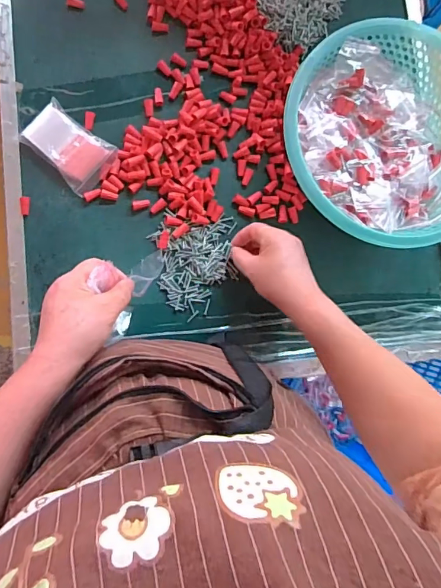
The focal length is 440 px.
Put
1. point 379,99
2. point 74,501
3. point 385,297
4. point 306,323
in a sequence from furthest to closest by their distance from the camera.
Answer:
point 385,297 → point 379,99 → point 306,323 → point 74,501

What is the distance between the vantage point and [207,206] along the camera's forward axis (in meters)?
0.561

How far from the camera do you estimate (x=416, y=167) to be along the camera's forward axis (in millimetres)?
554

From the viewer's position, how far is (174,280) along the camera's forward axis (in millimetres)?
562

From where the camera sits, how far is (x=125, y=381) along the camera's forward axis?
380 millimetres

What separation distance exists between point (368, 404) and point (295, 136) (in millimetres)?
291

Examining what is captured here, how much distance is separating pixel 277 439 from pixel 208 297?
11.94 inches

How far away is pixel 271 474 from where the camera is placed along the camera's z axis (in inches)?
9.64

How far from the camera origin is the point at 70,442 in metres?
0.331

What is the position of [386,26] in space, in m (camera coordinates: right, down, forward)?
(0.207, -0.337, 0.510)

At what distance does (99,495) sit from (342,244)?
18.16 inches

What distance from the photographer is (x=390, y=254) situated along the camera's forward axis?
24.28 inches

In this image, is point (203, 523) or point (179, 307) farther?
point (179, 307)

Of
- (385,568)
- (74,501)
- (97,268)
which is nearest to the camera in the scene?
(385,568)

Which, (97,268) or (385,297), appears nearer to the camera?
(97,268)

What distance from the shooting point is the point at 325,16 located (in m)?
0.582

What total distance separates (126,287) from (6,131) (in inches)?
10.92

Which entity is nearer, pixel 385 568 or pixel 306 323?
pixel 385 568

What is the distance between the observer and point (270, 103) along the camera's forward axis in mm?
571

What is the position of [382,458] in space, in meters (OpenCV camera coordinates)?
(0.146, 0.144, 0.435)

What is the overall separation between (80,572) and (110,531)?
0.018 meters

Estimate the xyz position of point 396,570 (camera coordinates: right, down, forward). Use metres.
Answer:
(0.074, 0.114, 0.210)

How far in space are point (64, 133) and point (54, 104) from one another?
0.146ft
